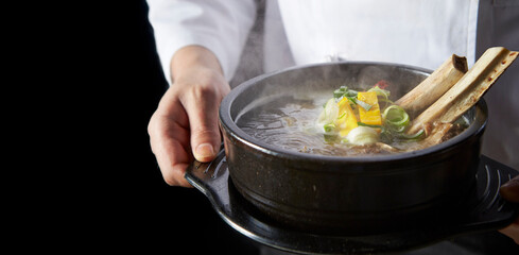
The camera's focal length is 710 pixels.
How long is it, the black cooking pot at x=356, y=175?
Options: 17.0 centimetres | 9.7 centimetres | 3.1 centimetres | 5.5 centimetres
17.0 centimetres
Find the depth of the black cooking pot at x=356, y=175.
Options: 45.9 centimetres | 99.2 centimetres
45.9 centimetres
